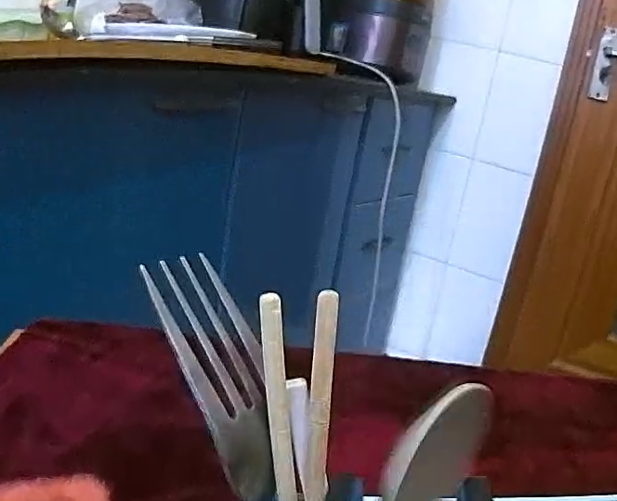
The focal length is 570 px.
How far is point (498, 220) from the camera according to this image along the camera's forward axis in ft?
4.740

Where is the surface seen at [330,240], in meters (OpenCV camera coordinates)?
(0.045, -0.020, 1.194)

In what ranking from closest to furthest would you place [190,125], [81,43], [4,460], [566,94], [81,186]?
1. [4,460]
2. [81,43]
3. [81,186]
4. [190,125]
5. [566,94]

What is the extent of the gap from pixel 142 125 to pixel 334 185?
1.725 feet

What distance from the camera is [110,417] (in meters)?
0.317

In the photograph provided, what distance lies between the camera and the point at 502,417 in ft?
1.234

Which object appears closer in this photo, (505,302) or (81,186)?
(81,186)

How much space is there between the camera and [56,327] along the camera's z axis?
403mm

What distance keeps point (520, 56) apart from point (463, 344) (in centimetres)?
81.2

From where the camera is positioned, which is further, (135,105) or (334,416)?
(135,105)

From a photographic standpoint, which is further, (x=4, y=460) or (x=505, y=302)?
(x=505, y=302)

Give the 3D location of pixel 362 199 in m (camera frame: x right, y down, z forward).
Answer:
(0.118, -0.112, 1.266)

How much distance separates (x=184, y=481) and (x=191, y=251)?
23.11 inches

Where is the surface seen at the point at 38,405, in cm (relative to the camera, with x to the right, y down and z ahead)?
(-16.9, 8.6, 31.5)

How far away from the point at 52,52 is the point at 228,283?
52.3 centimetres

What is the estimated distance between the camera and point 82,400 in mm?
328

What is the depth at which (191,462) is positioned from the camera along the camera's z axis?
11.50 inches

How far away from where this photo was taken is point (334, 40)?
130.1 centimetres

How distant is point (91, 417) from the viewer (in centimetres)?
31.4

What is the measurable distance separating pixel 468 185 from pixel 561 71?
392 mm

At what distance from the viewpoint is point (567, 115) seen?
123.0 cm

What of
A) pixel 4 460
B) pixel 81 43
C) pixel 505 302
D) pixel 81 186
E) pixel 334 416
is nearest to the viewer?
pixel 4 460

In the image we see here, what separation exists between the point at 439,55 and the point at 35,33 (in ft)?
3.338
